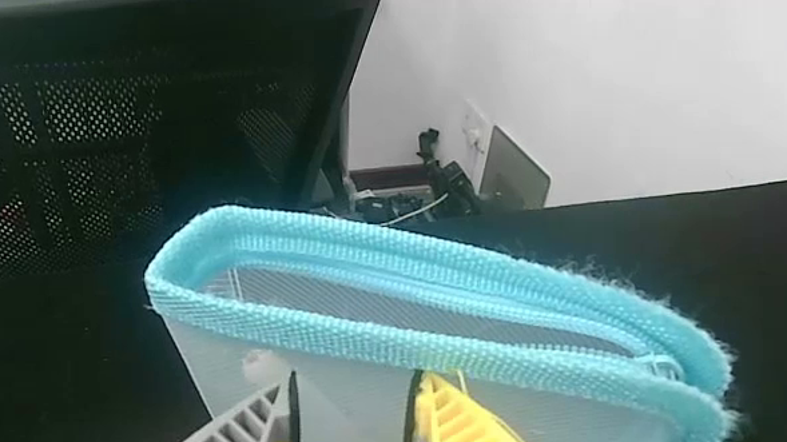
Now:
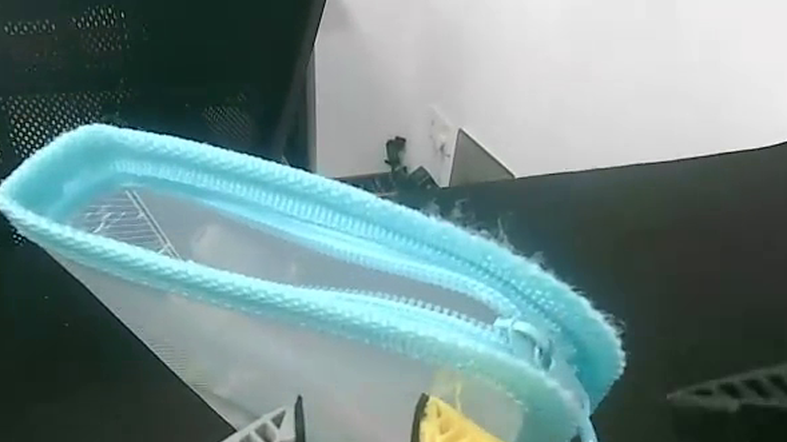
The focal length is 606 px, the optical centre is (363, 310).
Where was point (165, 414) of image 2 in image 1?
out of view
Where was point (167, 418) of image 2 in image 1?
out of view
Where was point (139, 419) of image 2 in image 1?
out of view
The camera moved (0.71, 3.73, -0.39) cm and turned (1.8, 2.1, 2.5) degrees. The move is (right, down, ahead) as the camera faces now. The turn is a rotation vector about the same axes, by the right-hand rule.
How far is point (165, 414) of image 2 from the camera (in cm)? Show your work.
Same point in image 1: out of view, so can't triangulate
Depth by eye: about 35.4 cm
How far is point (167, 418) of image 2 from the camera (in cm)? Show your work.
Same point in image 1: out of view, so can't triangulate
Depth by eye: about 35.2 cm
